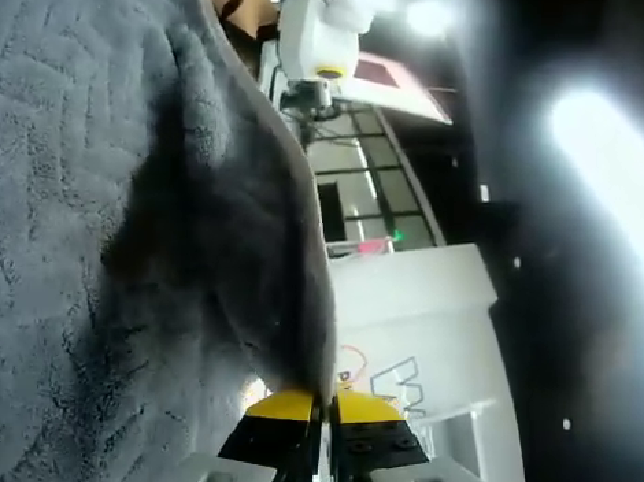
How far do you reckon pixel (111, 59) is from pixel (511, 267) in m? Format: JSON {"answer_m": 2.97}
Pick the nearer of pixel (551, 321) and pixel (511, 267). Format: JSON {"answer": "pixel (551, 321)"}
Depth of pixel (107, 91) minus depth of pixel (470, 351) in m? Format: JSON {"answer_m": -2.37}
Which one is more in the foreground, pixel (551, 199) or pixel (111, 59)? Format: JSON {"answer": "pixel (111, 59)"}
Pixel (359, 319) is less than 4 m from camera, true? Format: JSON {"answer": true}
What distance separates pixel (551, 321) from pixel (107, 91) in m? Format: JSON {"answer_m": 2.69}
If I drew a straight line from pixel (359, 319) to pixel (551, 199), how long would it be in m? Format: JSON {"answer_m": 1.99}
